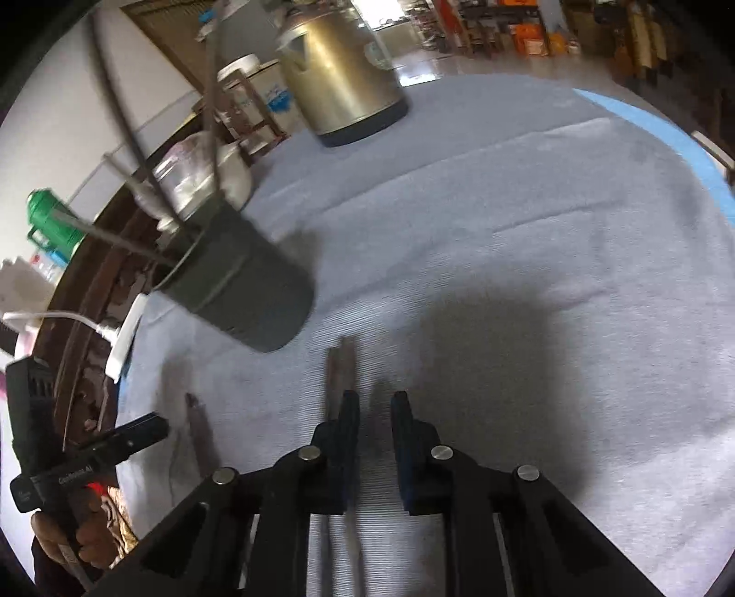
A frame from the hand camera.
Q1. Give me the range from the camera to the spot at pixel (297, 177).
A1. It's roughly 340 mm from the lens.

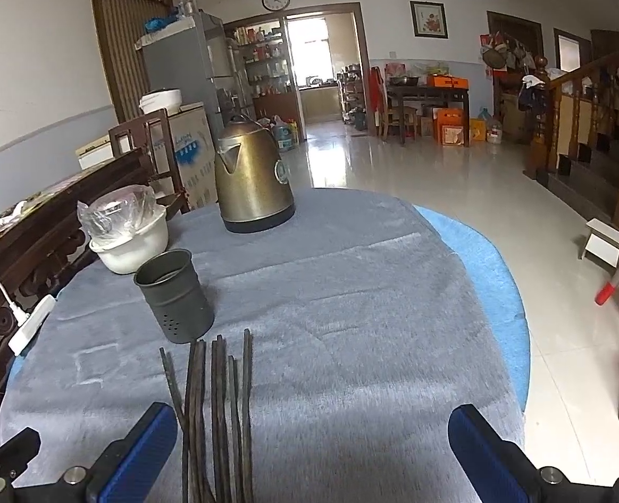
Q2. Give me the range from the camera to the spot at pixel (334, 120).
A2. It's roughly 5014 mm from the lens.

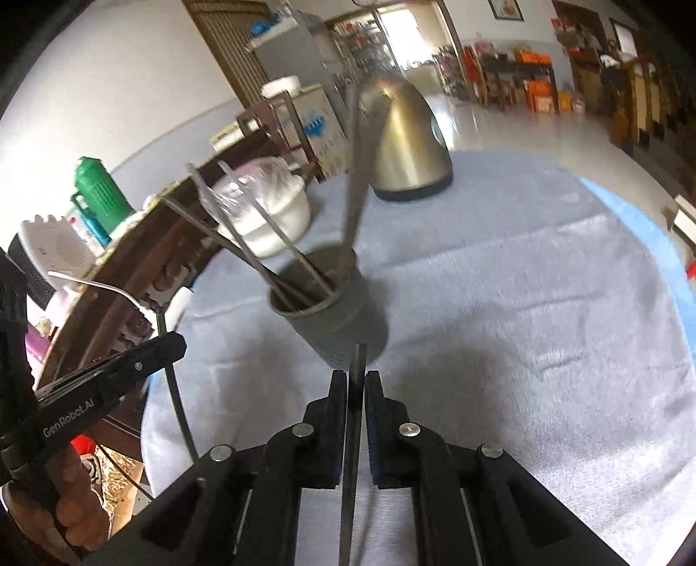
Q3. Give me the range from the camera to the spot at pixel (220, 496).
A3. It's roughly 50 mm from the lens.

